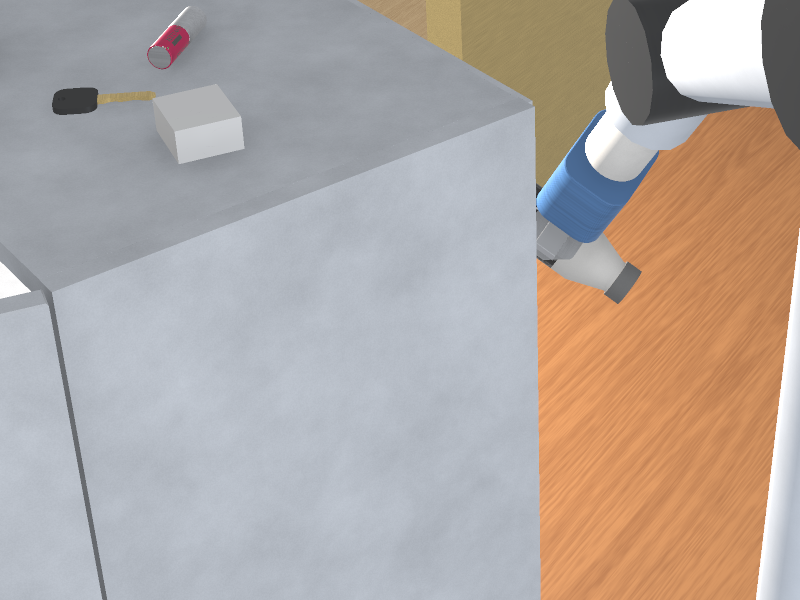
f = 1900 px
[request] Please report the distance between the lens and the battery at pixel (x=176, y=37). Give it in cm.
[reply] approx. 101.1 cm
[request] If I'm looking through this camera, how far away is the block at pixel (x=198, y=123)? Give it in cm.
[reply] approx. 91.7 cm
[request] Let me know the depth of the spot at (x=511, y=160). Give it in cm.
[reply] approx. 95.8 cm
[request] Taking 50 cm as the threshold, is the key at pixel (x=91, y=99) beyond it from the camera? Write 1 for yes and 0 for no.
[reply] 1
[request] what depth is the spot at (x=84, y=589) at
Give it in cm.
[reply] approx. 91.0 cm
[request] Compute the depth of the spot at (x=238, y=260) in camera coordinates. Give it in cm.
[reply] approx. 88.3 cm
